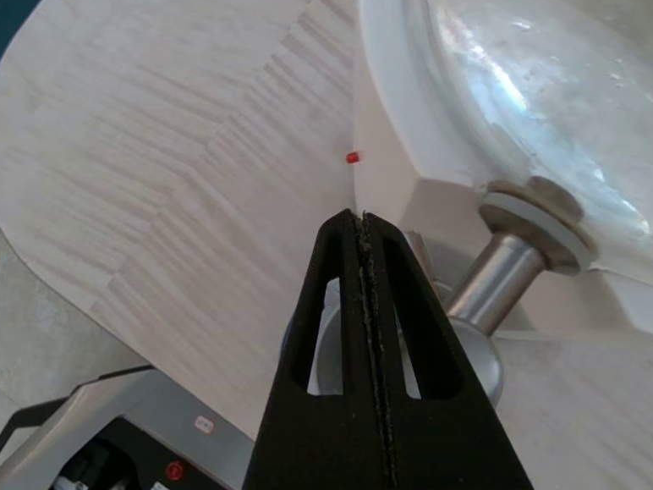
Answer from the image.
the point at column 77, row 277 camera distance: 39.6 centimeters.
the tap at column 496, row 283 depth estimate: 14.6 centimeters.
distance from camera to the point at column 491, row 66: 14.8 centimeters.
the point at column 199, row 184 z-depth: 40.0 centimeters.
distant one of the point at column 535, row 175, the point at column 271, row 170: The point at column 271, row 170.
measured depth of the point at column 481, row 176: 14.7 centimeters.
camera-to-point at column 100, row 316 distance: 39.1 centimeters.
